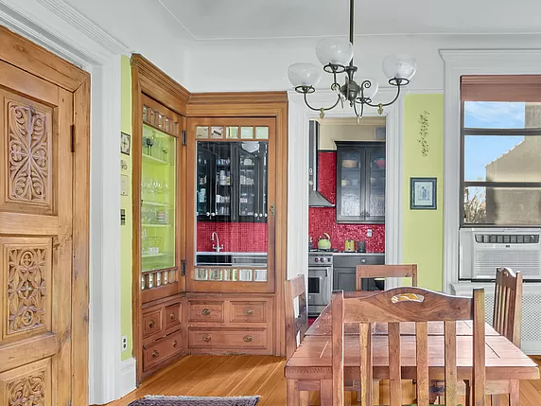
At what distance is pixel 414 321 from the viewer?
1389 millimetres

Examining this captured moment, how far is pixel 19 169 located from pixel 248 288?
3083 millimetres

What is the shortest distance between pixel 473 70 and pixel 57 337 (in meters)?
4.00

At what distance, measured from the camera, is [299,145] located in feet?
15.7

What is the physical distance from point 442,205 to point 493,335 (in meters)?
2.31

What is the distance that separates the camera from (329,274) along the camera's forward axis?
22.7 ft

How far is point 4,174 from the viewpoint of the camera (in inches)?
73.7

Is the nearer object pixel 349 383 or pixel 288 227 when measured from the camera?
pixel 349 383

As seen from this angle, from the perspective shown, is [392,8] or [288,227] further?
[288,227]

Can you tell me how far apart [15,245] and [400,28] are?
12.0 feet

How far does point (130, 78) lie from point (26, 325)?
259 cm

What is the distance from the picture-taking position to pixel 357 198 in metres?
7.48

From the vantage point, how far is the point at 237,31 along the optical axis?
188 inches

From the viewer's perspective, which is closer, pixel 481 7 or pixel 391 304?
pixel 391 304

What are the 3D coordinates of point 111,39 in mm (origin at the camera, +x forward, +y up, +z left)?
(3806, 1104, 1030)

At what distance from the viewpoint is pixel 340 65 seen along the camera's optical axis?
2.74m

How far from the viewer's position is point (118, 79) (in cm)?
393

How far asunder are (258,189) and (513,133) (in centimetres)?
253

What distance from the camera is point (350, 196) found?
7.50m

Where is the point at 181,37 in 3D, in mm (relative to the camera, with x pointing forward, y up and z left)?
(4968, 1504, 753)

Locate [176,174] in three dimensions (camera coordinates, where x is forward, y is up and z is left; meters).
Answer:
(4.97, 0.25, 0.82)

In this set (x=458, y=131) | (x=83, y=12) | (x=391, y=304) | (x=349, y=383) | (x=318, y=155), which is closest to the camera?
(x=391, y=304)

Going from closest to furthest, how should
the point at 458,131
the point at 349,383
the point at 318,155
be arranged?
1. the point at 349,383
2. the point at 458,131
3. the point at 318,155
